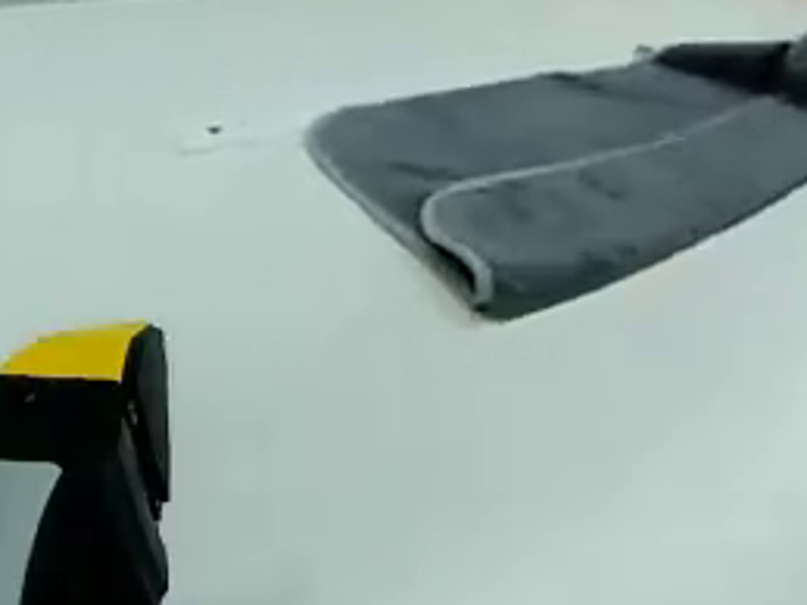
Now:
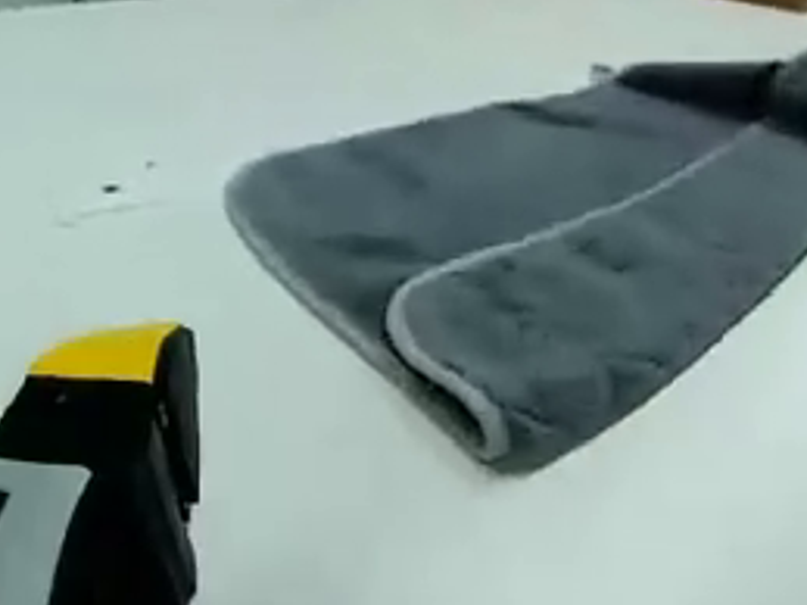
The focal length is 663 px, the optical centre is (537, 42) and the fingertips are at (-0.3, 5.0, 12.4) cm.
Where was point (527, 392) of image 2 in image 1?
[517, 263]
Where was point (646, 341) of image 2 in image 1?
[621, 239]
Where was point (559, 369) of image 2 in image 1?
[546, 251]
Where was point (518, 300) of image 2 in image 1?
[525, 208]
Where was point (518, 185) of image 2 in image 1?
[545, 133]
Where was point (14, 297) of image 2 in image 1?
[106, 231]
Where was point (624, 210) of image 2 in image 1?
[627, 155]
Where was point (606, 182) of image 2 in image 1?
[619, 134]
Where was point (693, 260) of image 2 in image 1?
[673, 193]
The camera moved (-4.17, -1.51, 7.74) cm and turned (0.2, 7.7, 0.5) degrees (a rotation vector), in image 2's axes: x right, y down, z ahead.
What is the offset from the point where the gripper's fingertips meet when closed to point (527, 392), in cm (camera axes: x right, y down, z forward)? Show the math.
Same point in image 1: (517, 263)
Lens distortion: too large to triangulate
Estimated depth ≈ 18.7 cm
Right of the camera ≈ -0.3 cm
Down from the camera ≈ 11.0 cm
Offset = (right, down, depth) - fingertips = (-0.3, 11.0, 18.7) - (-0.3, 5.0, 12.4) = (0.0, 6.0, 6.3) cm
Would the fingertips close on that exact spot? no
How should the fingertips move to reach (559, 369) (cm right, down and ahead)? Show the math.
Same point in image 1: (546, 251)
Lens distortion: too large to triangulate
Estimated depth ≈ 20.1 cm
Right of the camera ≈ 0.7 cm
Down from the camera ≈ 10.9 cm
Offset = (right, down, depth) - fingertips = (0.7, 10.9, 20.1) - (-0.3, 5.0, 12.4) = (1.0, 5.9, 7.7) cm
Would the fingertips close on that exact spot? no
